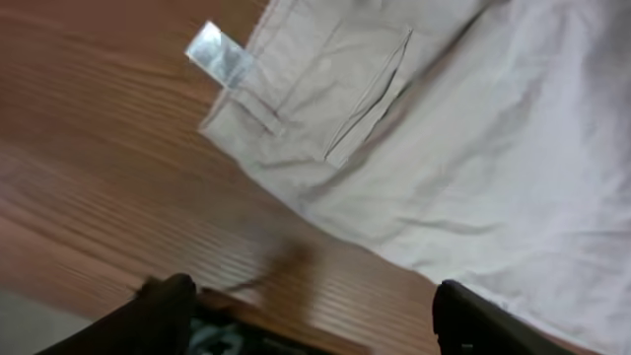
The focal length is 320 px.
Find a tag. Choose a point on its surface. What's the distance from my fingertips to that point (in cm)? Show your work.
Where the fingertips would meet: at (313, 291), depth: about 9.5 cm
Tag: at (219, 54), depth: about 29.3 cm
Forward = object depth - fingertip depth = 29.3 - 9.5 = 19.8 cm
Right of the fingertips: about -8.9 cm
Down from the fingertips: about -14.7 cm
Straight-line distance = sqrt(forward^2 + right^2 + down^2) = sqrt(19.8^2 + (-8.9)^2 + (-14.7)^2) = 26.2 cm
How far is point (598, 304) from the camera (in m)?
0.33
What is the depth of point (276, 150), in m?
0.30
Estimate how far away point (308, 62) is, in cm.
29.4
